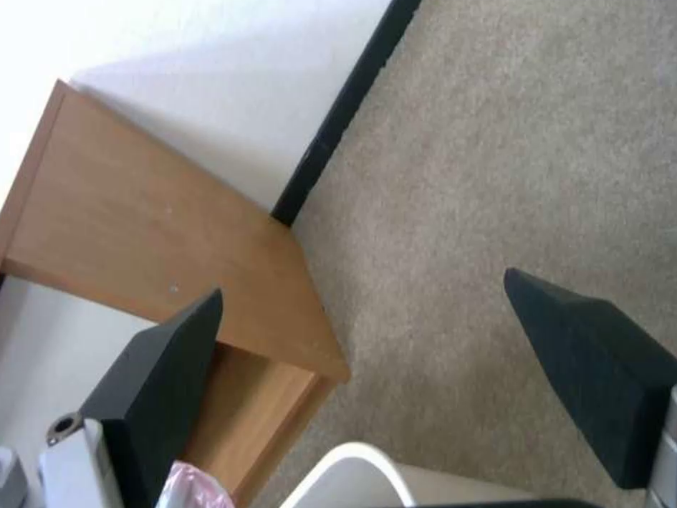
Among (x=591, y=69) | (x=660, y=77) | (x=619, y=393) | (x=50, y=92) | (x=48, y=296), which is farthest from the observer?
(x=50, y=92)

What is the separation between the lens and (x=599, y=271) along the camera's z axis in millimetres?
370

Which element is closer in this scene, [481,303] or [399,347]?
[481,303]

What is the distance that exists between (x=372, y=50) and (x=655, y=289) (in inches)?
20.85

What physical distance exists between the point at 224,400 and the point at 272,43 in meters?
0.49

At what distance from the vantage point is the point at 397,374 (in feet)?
1.64

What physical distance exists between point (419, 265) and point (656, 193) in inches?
10.74

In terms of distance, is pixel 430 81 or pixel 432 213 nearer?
pixel 432 213

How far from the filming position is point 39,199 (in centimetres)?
32.9

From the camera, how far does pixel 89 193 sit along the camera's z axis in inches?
15.03

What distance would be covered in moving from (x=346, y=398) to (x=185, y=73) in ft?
1.55

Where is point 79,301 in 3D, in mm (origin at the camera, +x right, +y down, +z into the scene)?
(-236, 32, 313)

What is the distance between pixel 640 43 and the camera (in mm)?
402

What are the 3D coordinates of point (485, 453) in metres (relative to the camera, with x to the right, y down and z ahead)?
(0.169, 0.172, 0.396)

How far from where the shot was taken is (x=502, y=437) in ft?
1.28

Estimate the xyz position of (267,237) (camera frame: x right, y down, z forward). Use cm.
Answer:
(-13.4, -2.4, 65.9)

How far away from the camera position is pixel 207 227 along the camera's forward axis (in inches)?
20.59

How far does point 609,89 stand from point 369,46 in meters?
0.40

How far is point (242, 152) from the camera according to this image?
0.67 m

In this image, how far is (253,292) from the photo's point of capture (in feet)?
1.64

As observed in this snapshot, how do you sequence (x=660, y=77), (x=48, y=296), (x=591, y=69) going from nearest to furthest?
(x=48, y=296), (x=660, y=77), (x=591, y=69)

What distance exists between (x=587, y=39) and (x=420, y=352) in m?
0.38

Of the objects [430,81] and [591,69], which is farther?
[430,81]
